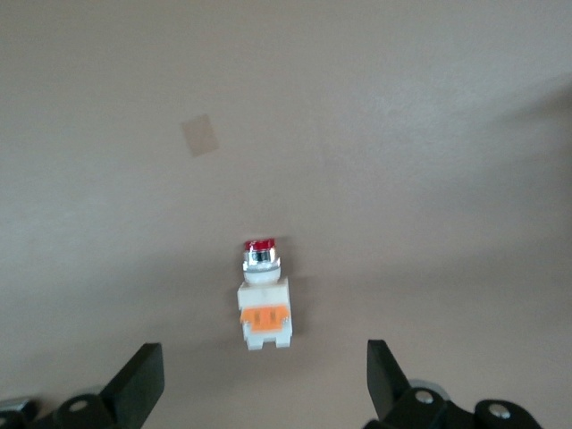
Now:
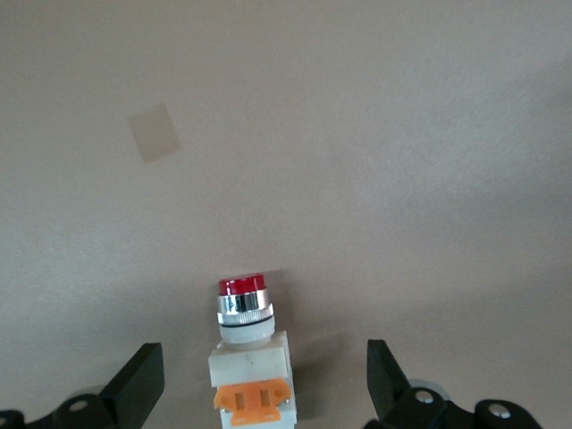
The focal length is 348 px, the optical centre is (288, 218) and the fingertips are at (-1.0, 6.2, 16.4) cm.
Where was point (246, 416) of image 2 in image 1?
[260, 328]
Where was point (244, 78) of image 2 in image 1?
[266, 99]
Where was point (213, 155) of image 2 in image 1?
[242, 154]
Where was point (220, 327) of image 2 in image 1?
[243, 272]
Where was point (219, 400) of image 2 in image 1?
[243, 317]
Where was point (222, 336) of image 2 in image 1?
[245, 278]
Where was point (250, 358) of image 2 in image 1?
[264, 293]
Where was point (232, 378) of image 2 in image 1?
[253, 304]
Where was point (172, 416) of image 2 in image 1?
[210, 326]
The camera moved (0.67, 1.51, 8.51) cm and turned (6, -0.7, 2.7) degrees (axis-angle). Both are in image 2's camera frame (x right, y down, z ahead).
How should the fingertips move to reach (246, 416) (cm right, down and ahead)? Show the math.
Match in image 1: (260, 328)
Lens distortion: small
Corrected for the turn = (260, 328) rotated by (-6, 0.7, -2.7) degrees = (270, 371)
Disparity in y = 371 − 416 = -45 px
Pixels from centre = 371 − 218 = 153 px
Depth = (focal length × move down − pixels from centre × move ahead) / disparity = (348 × 1.51 − 153 × 8.51) / (-45) = (525.48 − 1302.03) / (-45) = -776.55 / (-45) = 17.3 cm
Right of the camera = (x − centre x) × depth / focal length = (246 − 288) × 17.3 / 348 = -2.1 cm
Down from the camera = (y − centre y) × depth / focal length = (416 − 218) × 17.3 / 348 = 9.8 cm
From the fingertips = (right, down, depth) − fingertips = (-2.1, 9.8, 17.3) − (-1.0, 6.2, 16.4) = (-1.1, 3.6, 0.9) cm
Between the fingers? no
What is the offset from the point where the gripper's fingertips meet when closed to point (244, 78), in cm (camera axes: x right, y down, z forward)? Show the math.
Match in image 1: (266, 99)
Lens distortion: small
Corrected for the turn = (266, 99) rotated by (-6, 0.7, -2.7) degrees = (266, 140)
Disparity in y = 140 − 78 = 62 px
Pixels from centre = 140 − 218 = -78 px
Depth = (focal length × move down − pixels from centre × move ahead) / disparity = (348 × 1.51 − (-78) × 8.51) / 62 = (525.48 − (-663.78)) / 62 = 1189.26 / 62 = 19.2 cm
Right of the camera = (x − centre x) × depth / focal length = (244 − 288) × 19.2 / 348 = -2.4 cm
Down from the camera = (y − centre y) × depth / focal length = (78 − 218) × 19.2 / 348 = -7.7 cm
From the fingertips = (right, down, depth) − fingertips = (-2.4, -7.7, 19.2) − (-1.0, 6.2, 16.4) = (-1.4, -13.9, 2.8) cm
Between the fingers? no
